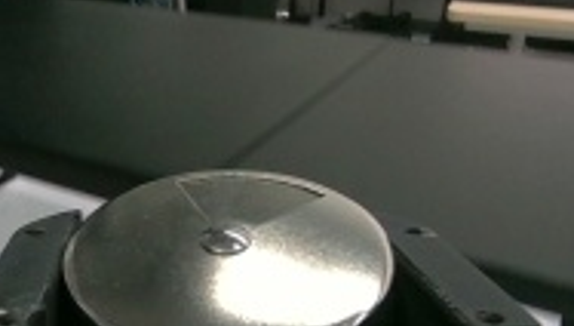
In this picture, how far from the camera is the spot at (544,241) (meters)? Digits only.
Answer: 0.179
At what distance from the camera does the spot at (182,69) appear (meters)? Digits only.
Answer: 0.294
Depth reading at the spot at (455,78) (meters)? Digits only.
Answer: 0.303
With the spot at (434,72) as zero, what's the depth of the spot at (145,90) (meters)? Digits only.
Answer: -0.042
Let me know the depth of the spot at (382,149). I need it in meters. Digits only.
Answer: 0.226
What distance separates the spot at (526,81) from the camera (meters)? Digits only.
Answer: 0.302
